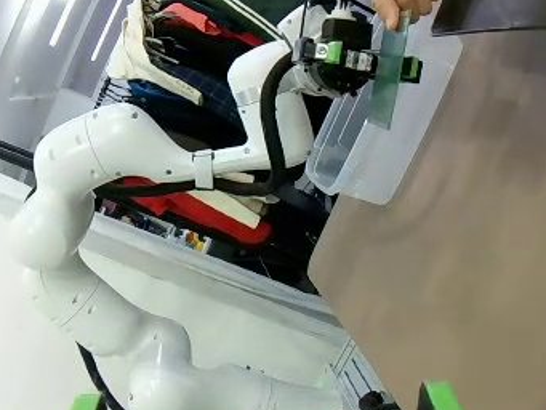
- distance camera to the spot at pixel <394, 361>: 69.6 cm.
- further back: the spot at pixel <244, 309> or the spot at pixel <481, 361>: The spot at pixel <244, 309>.
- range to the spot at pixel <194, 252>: 245.2 cm.
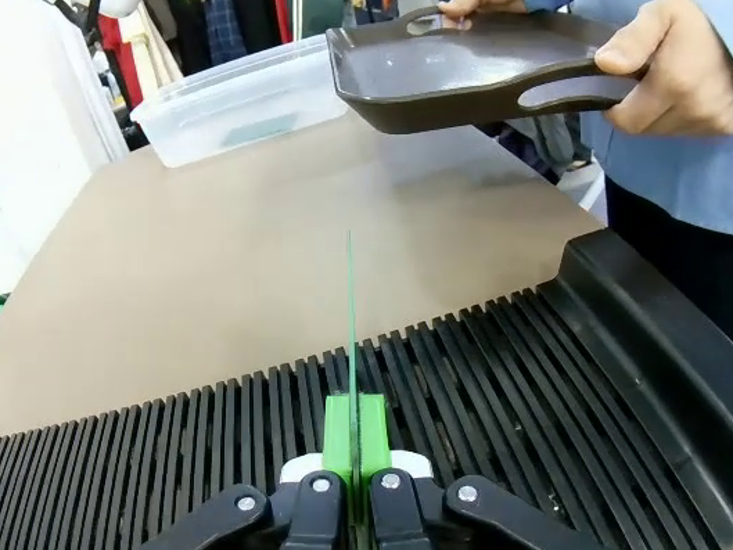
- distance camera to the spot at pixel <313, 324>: 32.9 cm.
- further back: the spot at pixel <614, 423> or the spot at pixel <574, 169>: The spot at pixel <574, 169>.
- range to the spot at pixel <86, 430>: 25.5 cm.
